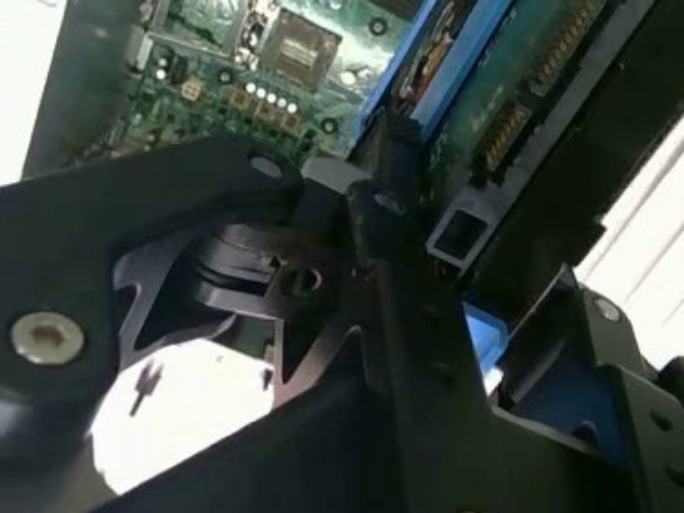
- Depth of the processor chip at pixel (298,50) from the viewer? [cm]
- I'd say 46.0 centimeters.
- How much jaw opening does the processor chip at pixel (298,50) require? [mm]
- Probably around 41 millimeters.
